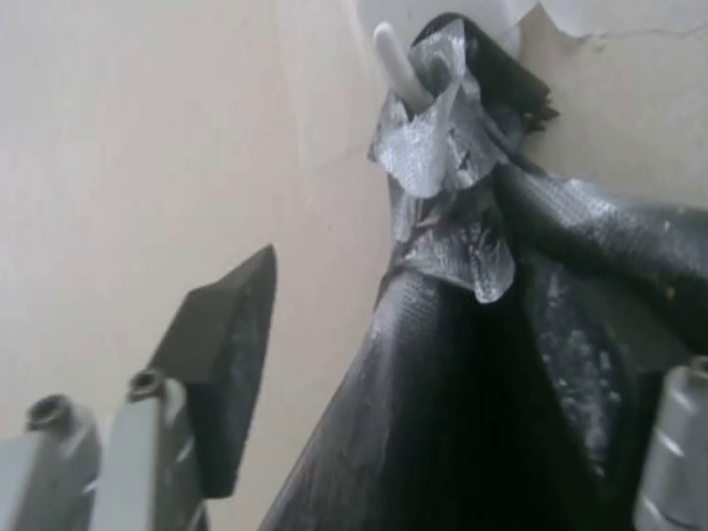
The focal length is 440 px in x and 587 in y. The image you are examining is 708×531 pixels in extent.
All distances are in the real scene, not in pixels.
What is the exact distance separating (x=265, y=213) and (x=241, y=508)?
0.506 ft

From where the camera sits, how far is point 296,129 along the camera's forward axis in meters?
0.212

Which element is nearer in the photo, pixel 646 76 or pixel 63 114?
pixel 646 76

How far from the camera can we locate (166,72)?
0.891ft

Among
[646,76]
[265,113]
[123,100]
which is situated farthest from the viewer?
[123,100]

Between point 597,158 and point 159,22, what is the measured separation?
0.815 feet

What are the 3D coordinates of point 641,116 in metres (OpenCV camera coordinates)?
(0.086, -0.033, 0.129)

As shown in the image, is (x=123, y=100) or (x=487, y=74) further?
(x=123, y=100)

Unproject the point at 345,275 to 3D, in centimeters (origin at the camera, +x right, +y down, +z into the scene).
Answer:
(-0.4, 0.4, 20.7)

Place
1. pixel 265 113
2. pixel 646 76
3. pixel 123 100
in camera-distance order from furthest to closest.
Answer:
pixel 123 100 → pixel 265 113 → pixel 646 76

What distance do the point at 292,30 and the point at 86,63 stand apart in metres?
0.219

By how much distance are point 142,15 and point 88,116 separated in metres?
0.104

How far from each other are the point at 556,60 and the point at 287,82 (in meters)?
0.120

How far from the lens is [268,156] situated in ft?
0.742

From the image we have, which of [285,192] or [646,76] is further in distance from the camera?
[285,192]

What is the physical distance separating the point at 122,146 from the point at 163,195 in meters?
0.054

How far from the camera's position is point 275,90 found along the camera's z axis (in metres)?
0.216

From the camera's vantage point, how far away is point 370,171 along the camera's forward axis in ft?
0.622

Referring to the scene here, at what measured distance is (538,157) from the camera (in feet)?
0.485

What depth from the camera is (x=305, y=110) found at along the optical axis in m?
0.206

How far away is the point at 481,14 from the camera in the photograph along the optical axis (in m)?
0.145

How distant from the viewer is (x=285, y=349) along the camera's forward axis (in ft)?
0.793

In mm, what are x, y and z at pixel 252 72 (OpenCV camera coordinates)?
(-51, -73, 224)
